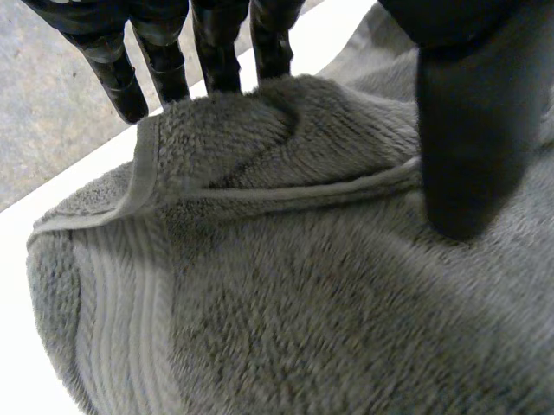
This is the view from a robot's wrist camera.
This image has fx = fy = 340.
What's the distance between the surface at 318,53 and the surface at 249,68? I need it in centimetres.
Approx. 12.7 centimetres.
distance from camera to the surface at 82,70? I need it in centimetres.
Approx. 48.1 centimetres.
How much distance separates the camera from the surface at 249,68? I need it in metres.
Approx. 0.497 metres.
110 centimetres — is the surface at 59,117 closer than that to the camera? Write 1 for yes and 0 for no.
1
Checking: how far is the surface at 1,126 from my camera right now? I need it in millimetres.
Approx. 456 millimetres.
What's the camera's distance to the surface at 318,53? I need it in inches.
Approx. 16.1 inches.
